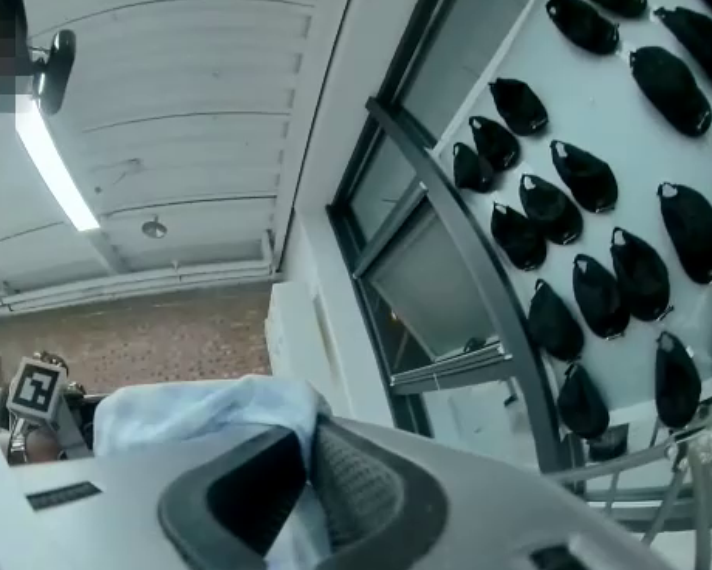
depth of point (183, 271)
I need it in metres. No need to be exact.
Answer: About 1.89 m.
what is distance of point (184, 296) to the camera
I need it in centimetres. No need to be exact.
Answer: 216 cm from the camera.
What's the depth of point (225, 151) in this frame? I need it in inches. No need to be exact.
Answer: 56 in from the camera.
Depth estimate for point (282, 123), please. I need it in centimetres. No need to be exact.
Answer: The depth is 143 cm.
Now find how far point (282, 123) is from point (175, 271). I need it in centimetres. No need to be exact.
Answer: approx 168 cm
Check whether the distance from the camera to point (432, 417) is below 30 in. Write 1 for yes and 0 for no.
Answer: 0
